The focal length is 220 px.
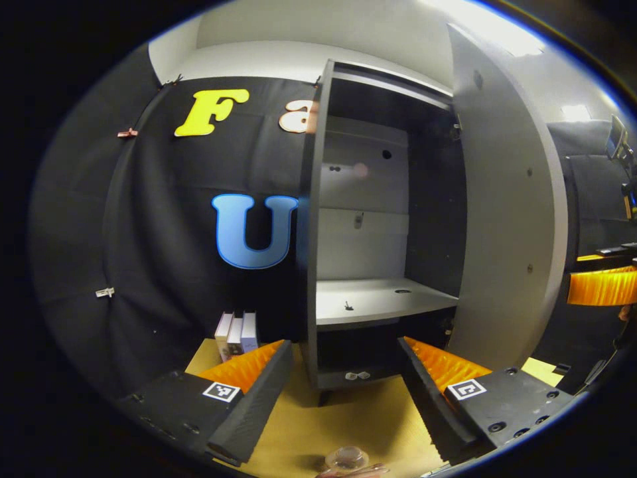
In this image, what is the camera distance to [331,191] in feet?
2.110

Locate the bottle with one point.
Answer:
(346, 457)

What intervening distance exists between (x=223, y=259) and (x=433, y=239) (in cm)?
70.7

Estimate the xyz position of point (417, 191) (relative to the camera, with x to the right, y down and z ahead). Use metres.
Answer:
(0.323, -0.181, 0.634)

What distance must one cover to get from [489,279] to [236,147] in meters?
0.945

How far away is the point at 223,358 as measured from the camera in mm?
399

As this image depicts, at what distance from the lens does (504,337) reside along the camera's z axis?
24.9 cm

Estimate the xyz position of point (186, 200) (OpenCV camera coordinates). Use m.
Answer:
(-0.511, -0.167, 0.687)

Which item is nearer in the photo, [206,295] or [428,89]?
[428,89]

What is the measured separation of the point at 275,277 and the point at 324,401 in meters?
0.516

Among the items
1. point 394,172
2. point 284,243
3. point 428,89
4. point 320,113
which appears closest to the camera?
point 320,113

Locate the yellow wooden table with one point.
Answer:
[343, 418]

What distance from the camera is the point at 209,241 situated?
713 mm

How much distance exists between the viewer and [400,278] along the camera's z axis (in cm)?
65.8

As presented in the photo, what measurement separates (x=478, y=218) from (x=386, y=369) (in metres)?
0.466

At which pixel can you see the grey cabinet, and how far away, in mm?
[376, 219], 656 mm

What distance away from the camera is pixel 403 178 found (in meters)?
0.679

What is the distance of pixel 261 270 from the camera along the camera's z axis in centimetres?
76.1

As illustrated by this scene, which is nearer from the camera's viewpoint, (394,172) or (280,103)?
(394,172)

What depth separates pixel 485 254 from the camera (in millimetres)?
342
